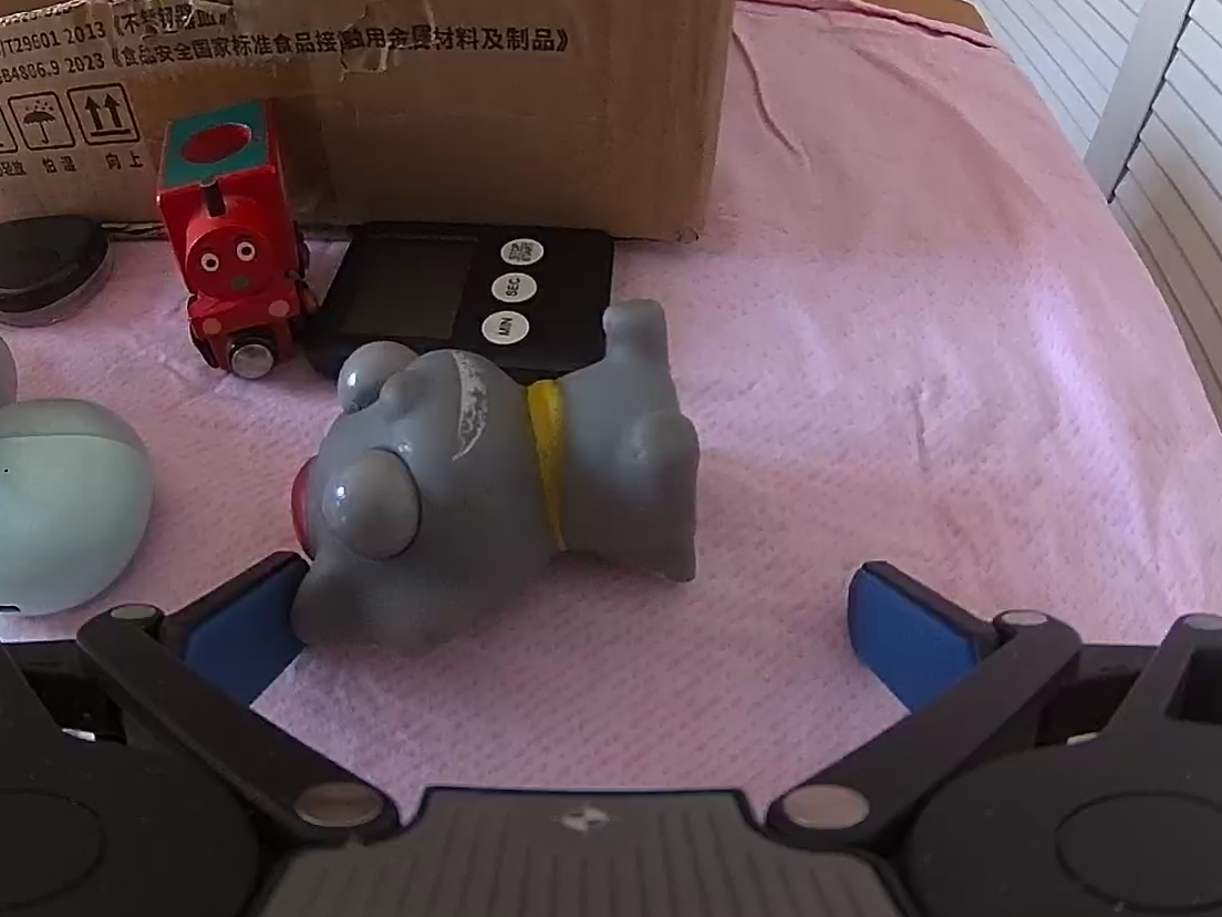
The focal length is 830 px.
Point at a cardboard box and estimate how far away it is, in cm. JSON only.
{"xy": [559, 93], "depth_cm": 18.4}
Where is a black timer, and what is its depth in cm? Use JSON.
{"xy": [523, 298], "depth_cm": 19.4}
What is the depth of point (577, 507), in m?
0.134
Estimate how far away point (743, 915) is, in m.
0.043
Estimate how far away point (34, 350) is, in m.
0.192
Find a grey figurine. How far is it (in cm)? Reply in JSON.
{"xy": [448, 477], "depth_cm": 12.5}
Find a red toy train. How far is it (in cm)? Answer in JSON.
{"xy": [221, 193], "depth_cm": 16.4}
